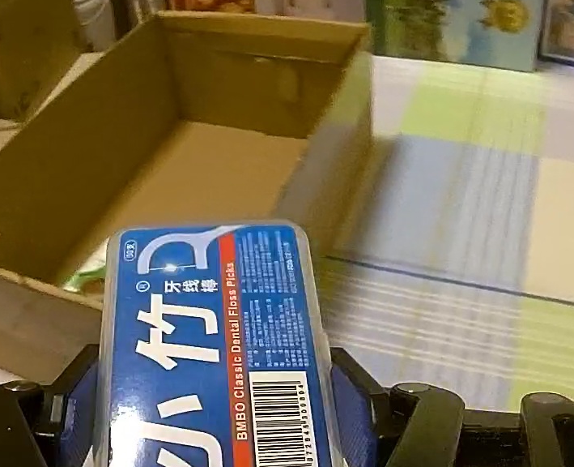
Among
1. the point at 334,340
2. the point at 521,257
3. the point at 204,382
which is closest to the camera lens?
the point at 204,382

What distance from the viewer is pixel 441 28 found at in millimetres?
655

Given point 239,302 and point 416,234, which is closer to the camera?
point 239,302

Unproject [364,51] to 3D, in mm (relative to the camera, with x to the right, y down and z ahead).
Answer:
(66, -148, 479)

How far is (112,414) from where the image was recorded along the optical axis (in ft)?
0.365

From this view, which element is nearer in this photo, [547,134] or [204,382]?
[204,382]

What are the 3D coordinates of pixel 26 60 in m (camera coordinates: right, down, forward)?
(-0.599, -0.403, 1.273)

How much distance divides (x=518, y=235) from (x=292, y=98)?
242 millimetres

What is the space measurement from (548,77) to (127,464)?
68.0 cm

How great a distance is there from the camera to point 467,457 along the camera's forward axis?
0.089 meters

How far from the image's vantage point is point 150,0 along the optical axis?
1727mm

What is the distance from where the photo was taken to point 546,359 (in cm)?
39.4

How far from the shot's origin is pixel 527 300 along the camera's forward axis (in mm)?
434

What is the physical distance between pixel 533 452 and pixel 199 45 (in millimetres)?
539

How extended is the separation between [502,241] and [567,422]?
0.418 m

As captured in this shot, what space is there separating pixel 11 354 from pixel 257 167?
28.8 centimetres

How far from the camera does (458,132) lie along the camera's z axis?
586 millimetres

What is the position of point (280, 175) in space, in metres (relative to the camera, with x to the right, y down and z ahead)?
(-0.006, -0.053, 0.557)

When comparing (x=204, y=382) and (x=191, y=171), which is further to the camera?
(x=191, y=171)

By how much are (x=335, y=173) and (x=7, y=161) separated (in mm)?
241

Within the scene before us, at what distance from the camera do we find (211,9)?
2.386ft

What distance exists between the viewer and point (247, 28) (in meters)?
0.527

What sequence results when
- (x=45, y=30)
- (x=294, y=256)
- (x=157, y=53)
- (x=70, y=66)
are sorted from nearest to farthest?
1. (x=294, y=256)
2. (x=157, y=53)
3. (x=45, y=30)
4. (x=70, y=66)
